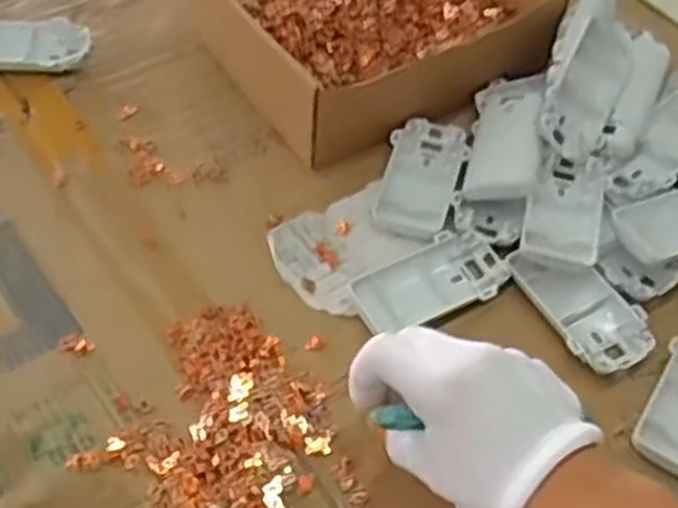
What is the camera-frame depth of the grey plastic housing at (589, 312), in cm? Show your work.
Opposite edges: (515, 251), (641, 361)
Actual size parallel to the image plane ≈ 10.1 cm
Apparent size = √((641 − 515)² + (361 − 251)²) = 167 px
Focal length ≈ 880 px
Depth = focal length × actual size ÷ apparent size = 880 × 10.1 ÷ 167 = 53.2 cm
